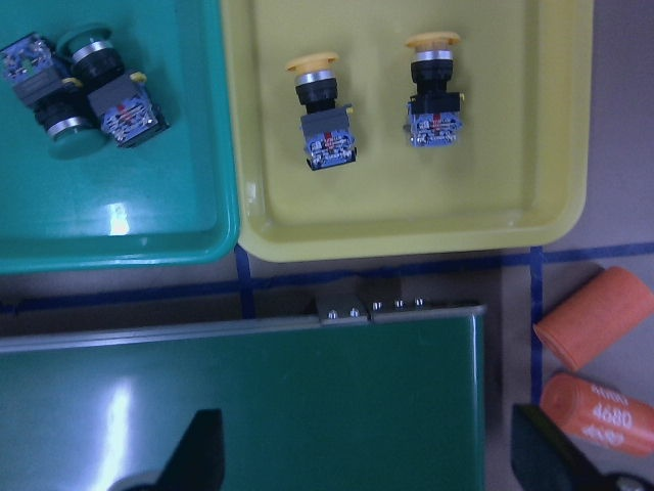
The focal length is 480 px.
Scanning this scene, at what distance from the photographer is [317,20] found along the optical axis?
0.344 meters

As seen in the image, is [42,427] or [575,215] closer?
[42,427]

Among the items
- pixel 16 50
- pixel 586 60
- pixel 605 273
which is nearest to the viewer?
pixel 16 50

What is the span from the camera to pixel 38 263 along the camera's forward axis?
338 millimetres

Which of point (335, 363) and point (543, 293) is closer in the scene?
point (335, 363)

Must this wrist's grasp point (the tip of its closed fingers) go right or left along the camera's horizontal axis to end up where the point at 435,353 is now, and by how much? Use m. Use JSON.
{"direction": "right", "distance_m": 0.060}

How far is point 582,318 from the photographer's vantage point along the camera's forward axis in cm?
36.0

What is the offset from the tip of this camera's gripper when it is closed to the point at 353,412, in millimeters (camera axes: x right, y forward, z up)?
(5, 166, -57)

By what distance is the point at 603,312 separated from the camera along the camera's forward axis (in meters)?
0.358

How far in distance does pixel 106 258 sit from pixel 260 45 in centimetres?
18.9

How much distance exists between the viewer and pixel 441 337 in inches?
12.57

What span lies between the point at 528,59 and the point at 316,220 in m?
0.200

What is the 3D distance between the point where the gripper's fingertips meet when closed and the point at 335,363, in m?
0.161

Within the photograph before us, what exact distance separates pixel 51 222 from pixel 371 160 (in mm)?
247

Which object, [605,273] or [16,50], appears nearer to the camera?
[16,50]

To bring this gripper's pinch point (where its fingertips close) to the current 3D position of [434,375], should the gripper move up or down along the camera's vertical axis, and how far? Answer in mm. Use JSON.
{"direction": "down", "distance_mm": 31}

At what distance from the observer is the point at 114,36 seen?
0.338 meters

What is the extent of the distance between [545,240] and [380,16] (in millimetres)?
205

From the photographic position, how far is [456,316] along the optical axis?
1.042ft

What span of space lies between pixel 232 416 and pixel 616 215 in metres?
0.336

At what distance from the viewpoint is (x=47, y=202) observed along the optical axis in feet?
1.166

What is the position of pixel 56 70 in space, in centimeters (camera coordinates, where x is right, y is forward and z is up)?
(-17.9, 31.1, 11.5)

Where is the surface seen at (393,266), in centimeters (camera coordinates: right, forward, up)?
(5.2, 38.2, -1.7)

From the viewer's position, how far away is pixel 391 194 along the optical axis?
36.9 centimetres

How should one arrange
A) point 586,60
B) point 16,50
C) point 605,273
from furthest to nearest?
point 605,273 → point 586,60 → point 16,50

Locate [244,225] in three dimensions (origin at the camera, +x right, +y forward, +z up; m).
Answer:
(-0.060, 0.340, 0.014)

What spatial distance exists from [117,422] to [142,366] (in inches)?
1.75
